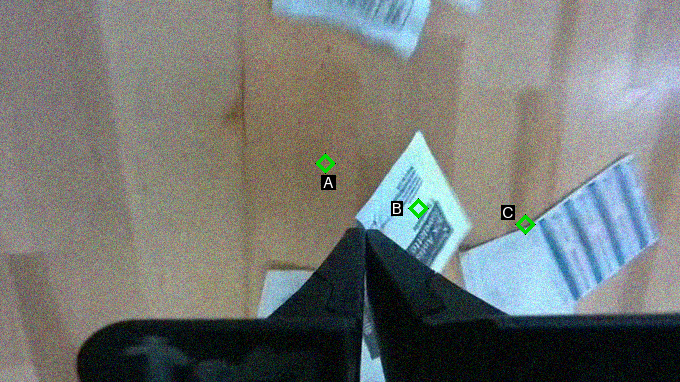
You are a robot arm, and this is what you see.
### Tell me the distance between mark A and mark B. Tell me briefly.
Taking depth into account, mark A and mark B are 4.6 centimeters apart.

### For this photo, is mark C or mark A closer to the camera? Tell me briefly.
The nearer to the camera, of mark C and mark A, is mark A.

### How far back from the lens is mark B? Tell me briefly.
Relative to the camera, mark B sits at a depth of 15.2 centimeters.

